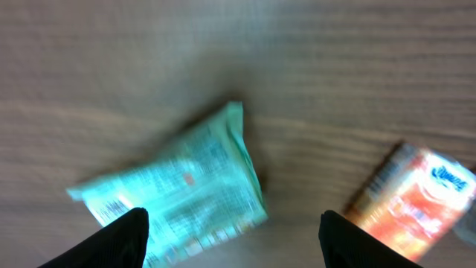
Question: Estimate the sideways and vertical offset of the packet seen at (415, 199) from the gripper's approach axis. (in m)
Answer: 0.122 right, 0.038 down

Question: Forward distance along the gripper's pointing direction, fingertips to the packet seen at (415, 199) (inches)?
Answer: 2.3

